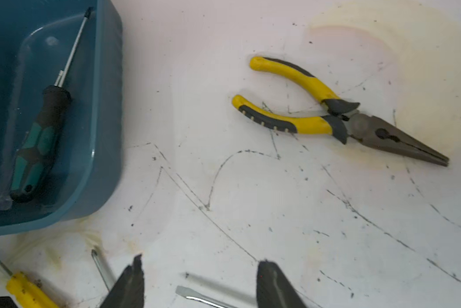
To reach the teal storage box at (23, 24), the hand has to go left.
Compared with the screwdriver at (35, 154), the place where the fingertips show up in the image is lower.
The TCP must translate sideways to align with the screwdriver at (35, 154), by 154 mm left.
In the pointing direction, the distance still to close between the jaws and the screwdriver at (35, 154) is 168 mm.
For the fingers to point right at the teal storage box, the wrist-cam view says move up.
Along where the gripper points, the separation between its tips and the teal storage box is 299 mm.
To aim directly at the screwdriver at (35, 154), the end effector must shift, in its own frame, down.
